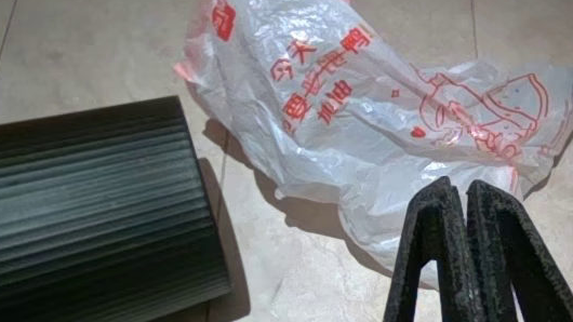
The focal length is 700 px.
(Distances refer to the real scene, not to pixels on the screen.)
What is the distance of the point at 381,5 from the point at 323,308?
1.291ft

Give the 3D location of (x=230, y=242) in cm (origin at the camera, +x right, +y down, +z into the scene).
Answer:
(-5.8, 8.9, 77.7)

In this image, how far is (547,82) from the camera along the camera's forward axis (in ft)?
2.47

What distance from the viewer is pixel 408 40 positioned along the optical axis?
0.86 metres

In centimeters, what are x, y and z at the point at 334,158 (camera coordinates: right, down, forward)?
(4.7, -0.2, 66.8)

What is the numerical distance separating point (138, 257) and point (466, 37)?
1.585 feet

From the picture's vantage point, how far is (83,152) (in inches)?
24.00

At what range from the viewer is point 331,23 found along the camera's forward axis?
25.08 inches

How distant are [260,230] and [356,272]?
11.6cm

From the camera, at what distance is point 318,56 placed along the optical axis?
637 millimetres

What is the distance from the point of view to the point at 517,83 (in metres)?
0.76

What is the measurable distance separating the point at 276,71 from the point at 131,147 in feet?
0.46

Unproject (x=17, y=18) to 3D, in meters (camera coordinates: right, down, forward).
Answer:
(-0.325, -0.172, 0.961)

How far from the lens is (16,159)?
1.983ft

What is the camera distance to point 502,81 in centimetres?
77.0

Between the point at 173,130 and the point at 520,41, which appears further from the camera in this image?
the point at 520,41

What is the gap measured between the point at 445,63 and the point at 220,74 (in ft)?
0.95

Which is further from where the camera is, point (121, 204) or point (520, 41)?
point (520, 41)

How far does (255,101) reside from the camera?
0.68 meters

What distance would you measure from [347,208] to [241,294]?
0.16 meters
